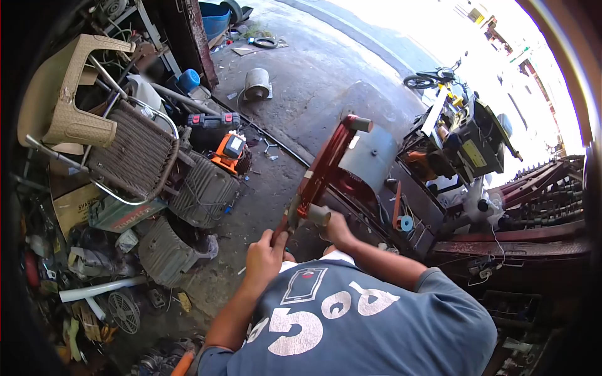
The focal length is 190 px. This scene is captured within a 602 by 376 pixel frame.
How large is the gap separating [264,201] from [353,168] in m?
0.785

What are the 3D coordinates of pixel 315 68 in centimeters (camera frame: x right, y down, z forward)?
(12.6, -141.1, 190.8)

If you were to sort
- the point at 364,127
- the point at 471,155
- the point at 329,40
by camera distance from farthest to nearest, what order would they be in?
1. the point at 329,40
2. the point at 471,155
3. the point at 364,127

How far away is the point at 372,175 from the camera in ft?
2.863

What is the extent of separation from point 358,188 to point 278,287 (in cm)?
84.0

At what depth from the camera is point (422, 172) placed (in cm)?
131.1

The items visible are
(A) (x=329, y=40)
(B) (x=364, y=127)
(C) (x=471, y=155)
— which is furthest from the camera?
(A) (x=329, y=40)

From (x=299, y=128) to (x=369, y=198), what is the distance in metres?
0.834

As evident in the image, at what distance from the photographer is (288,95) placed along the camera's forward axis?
5.384ft

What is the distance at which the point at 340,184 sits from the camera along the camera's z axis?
105.9 cm

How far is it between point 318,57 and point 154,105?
2150 mm

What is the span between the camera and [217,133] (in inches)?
46.57

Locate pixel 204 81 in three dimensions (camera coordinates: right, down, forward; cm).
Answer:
(-90.3, -97.8, 135.4)

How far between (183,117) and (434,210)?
1904 mm

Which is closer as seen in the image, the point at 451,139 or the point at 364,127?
the point at 364,127

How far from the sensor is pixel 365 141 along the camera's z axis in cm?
85.7

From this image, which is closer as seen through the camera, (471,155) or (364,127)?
(364,127)

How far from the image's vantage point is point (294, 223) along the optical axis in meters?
0.442

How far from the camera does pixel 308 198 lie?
1.491ft

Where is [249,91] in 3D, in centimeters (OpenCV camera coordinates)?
(-47.0, -84.6, 144.5)

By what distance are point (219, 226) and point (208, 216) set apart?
0.343 meters

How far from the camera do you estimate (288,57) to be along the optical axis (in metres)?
1.854
